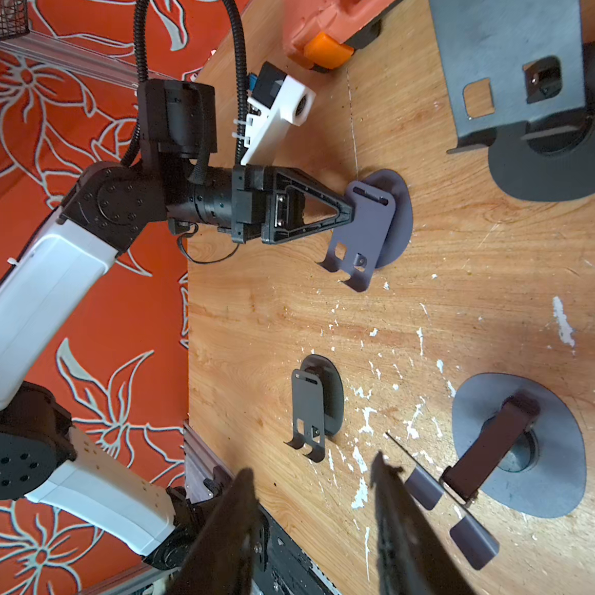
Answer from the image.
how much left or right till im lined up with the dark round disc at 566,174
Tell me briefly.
About 14.7 centimeters to the right.
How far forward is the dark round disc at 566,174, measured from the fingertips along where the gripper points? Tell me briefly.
14.9 centimeters more.
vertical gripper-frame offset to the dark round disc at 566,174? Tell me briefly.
The dark round disc at 566,174 is 5.4 centimeters up.
